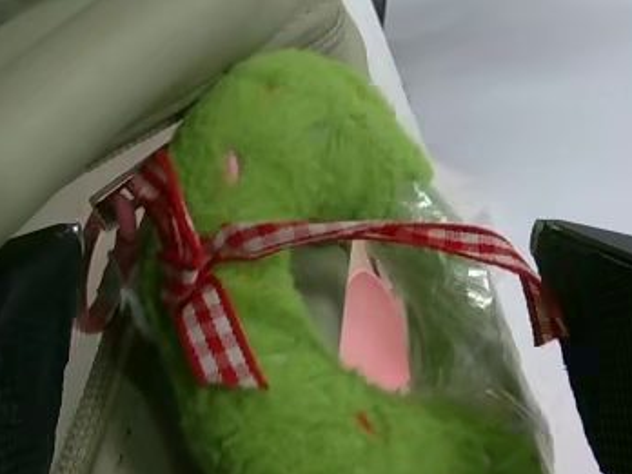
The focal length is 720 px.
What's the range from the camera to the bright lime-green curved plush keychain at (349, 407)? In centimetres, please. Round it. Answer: 9 cm
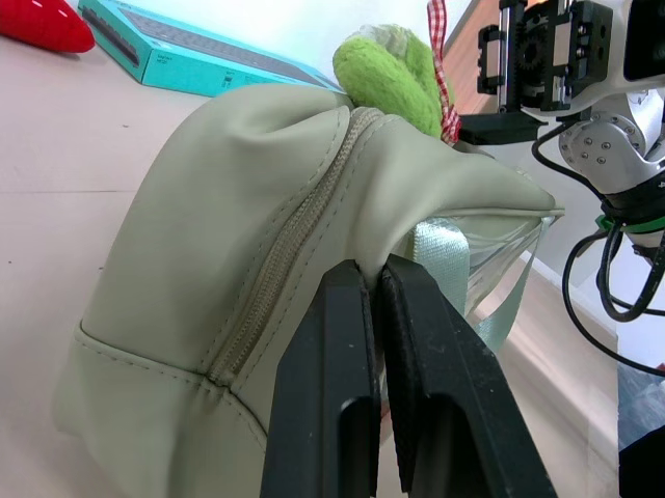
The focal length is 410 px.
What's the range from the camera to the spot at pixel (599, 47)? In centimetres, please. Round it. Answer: 20 cm
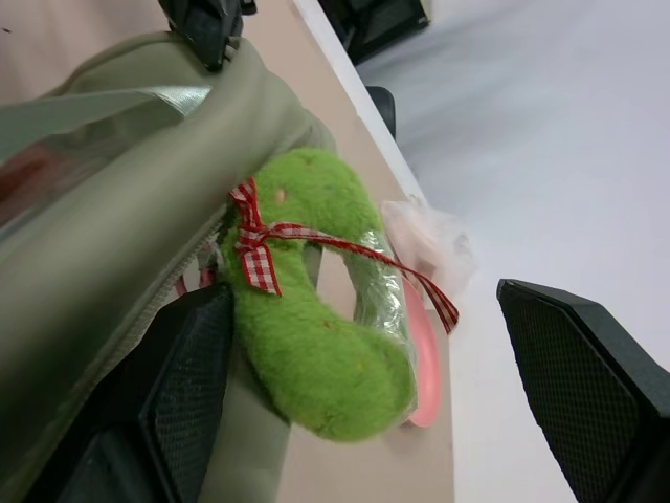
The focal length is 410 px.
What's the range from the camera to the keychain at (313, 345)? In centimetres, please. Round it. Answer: 9 cm
